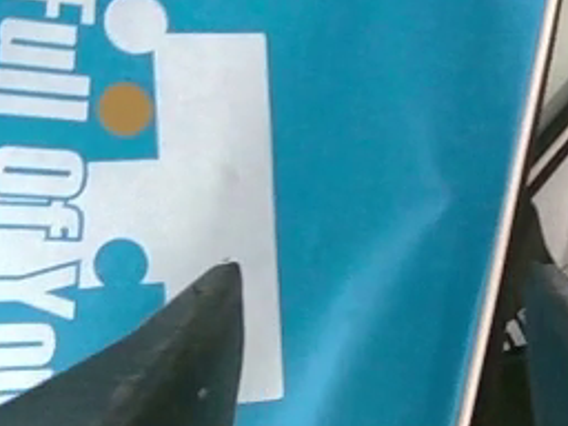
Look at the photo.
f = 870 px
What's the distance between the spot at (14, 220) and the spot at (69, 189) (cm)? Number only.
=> 1.5
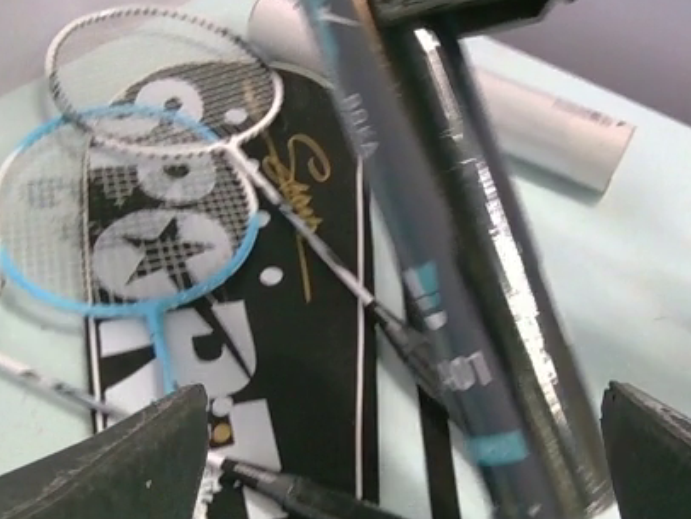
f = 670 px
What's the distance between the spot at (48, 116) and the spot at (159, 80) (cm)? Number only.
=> 10.6
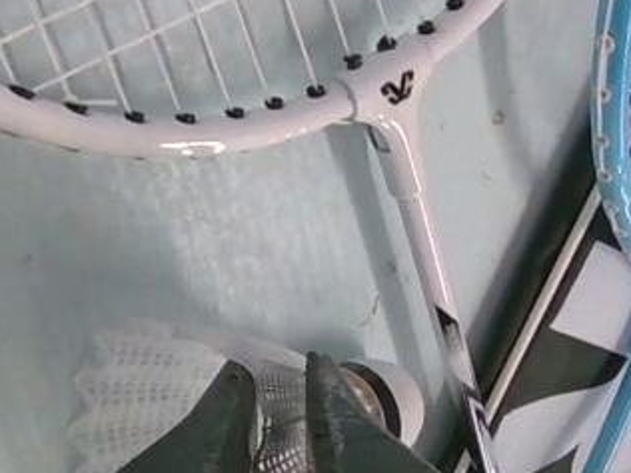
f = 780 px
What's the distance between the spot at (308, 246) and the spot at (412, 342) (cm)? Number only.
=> 4.7
